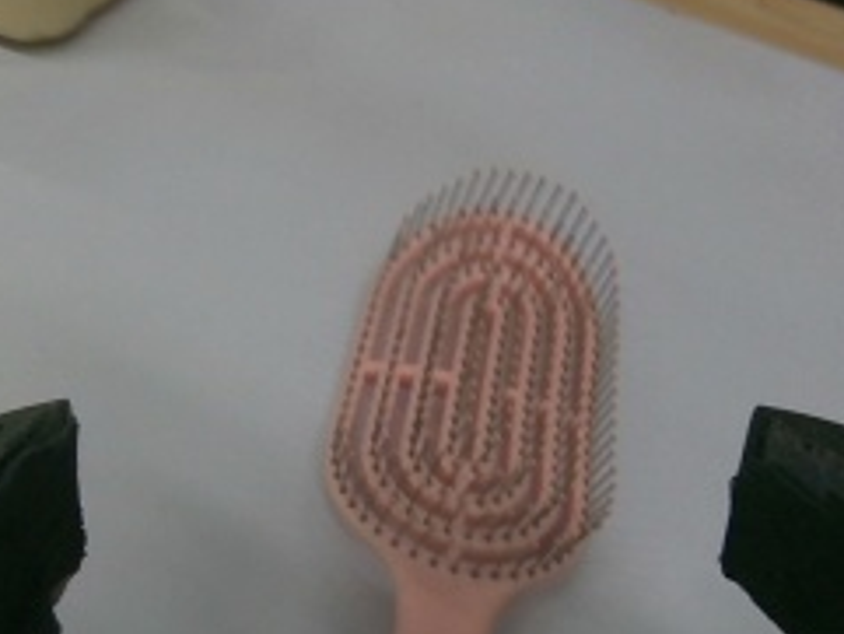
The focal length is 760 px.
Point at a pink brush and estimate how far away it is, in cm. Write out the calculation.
Position in the image: (471, 443)
Edge pixels: (330, 493), (610, 500)
Span in the image = sqrt((610 - 330)^2 + (500 - 493)^2) = 280 px
Physical span: about 7.7 cm
Depth = focal length * physical span / span in the image = 760 * 7.7 / 280 = 20.9 cm
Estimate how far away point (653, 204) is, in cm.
26.9
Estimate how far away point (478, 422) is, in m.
0.20
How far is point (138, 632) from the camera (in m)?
0.18
